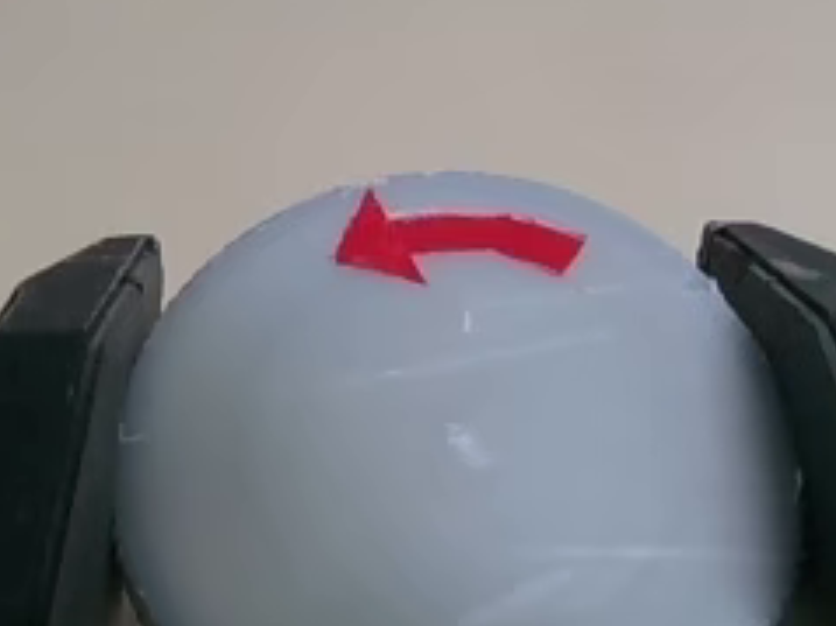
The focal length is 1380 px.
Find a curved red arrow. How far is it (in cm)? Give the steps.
Pixel: (459, 236)
Edge pixels: (343, 228), (571, 266)
Span in pixels = √((571 − 343)² + (266 − 228)²) = 231 px
Physical span ≈ 1.9 cm
Depth = focal length × physical span ÷ span in pixels = 1380 × 1.9 ÷ 231 = 11.4 cm
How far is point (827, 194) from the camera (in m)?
0.46
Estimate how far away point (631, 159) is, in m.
0.47
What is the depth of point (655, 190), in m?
0.46
